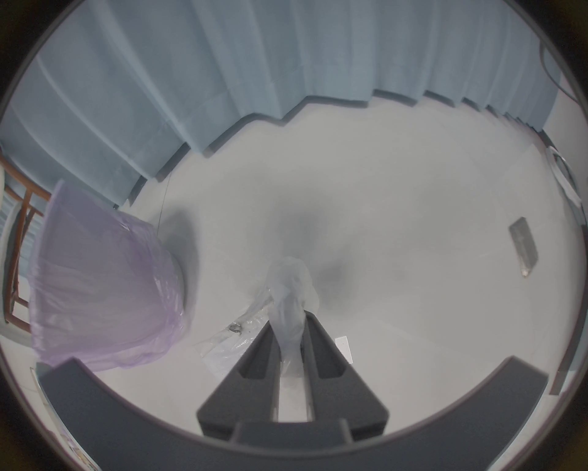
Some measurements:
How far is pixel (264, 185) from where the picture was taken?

~0.286 metres.

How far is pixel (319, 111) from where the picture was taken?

~0.346 metres.

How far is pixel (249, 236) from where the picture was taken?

~0.251 metres.

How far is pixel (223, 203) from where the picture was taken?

~0.290 metres.

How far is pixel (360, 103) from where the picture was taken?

~0.337 metres.

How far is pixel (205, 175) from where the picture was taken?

~0.337 metres.

